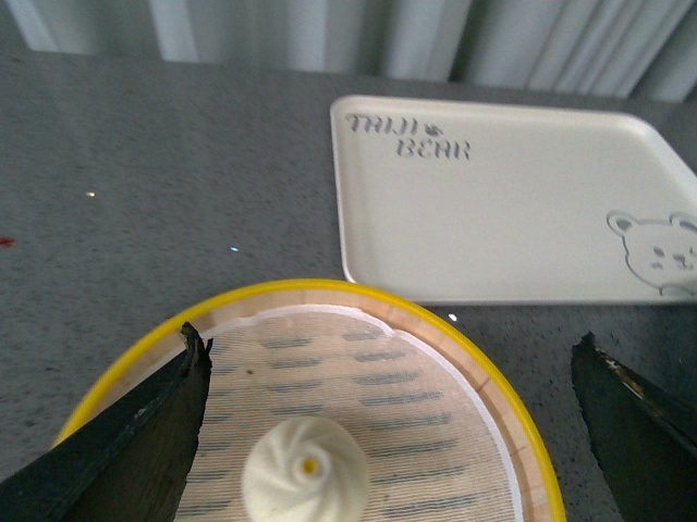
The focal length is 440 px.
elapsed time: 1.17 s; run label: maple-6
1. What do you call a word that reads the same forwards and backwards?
A palindrome
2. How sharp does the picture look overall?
A little soft and slightly blurry
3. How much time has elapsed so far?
1.17 s
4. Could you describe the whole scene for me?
A round basket with a yellow rim sits on a dark speckled surface, holding a white swirled bun with a yellow center on a slotted liner. Behind it is an off-white rectangular tray with lettering and a bear drawing, and pale vertical folds or panels run along the back. Two dark gripper fingers reach in from the sides.
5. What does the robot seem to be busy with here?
It seems to be moving a bun between the round basket and the tray.
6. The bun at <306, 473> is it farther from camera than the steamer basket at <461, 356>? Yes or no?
No.
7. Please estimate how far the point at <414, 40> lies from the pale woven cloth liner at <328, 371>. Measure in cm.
42.8 cm.
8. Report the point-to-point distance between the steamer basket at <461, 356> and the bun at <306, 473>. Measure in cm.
10.1 cm.
